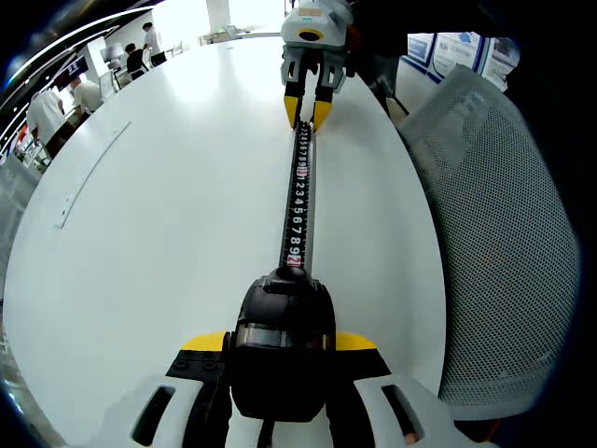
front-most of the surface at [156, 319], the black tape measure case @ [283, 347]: The black tape measure case @ [283, 347]
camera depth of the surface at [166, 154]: 24 centimetres
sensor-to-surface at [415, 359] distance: 12 centimetres
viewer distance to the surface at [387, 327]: 14 centimetres
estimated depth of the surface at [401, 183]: 21 centimetres
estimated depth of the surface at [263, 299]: 8 centimetres
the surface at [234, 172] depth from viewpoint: 21 centimetres
